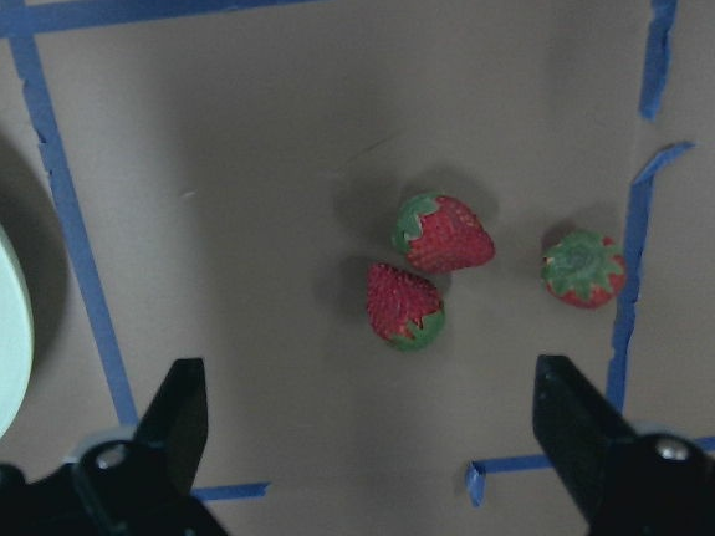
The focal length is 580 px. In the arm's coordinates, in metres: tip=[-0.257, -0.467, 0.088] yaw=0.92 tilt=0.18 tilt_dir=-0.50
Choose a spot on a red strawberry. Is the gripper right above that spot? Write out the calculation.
Red strawberry: at (404, 302)
Going straight down, the gripper lands at: (352, 241)
Error right in the image ~ 0.020 m
Error up in the image ~ -0.018 m
Image right, in the arm's axes = (cos(yaw), sin(yaw)) = (cos(0.92), sin(0.92)) = (0.606, 0.796)
Image up, in the arm's axes = (-sin(yaw), cos(yaw)) = (-0.796, 0.606)
Move = error right * image right + error up * image up = 0.020 * (0.606, 0.796) + (-0.018) * (-0.796, 0.606) = (0.026, 0.005) m
Target = tip + move = (-0.257, -0.467) + (0.026, 0.005) = (-0.231, -0.462) m
Length of the move = sqrt(0.026**2 + 0.005**2) = 0.026 m
Lined up (within 0.02 m)? 0.026 >= 0.02, so no
